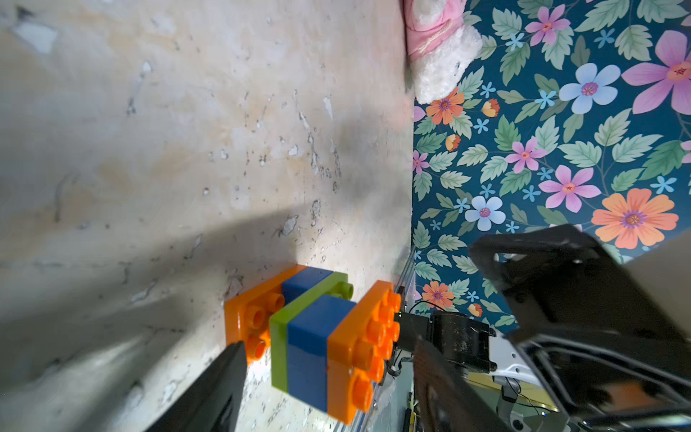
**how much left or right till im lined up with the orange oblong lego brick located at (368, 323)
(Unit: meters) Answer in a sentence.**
The horizontal offset in the image from the tool tip to the orange oblong lego brick located at (368, 323) is 0.015m right.

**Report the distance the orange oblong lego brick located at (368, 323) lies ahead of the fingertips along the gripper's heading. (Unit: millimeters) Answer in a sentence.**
For the fingertips to be even with the orange oblong lego brick located at (368, 323), the arm must advance 14mm.

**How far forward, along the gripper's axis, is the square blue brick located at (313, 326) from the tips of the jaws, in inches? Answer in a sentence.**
The axial distance from the jaws to the square blue brick located at (313, 326) is 0.3in.

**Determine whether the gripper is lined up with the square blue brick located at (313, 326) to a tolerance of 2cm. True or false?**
true

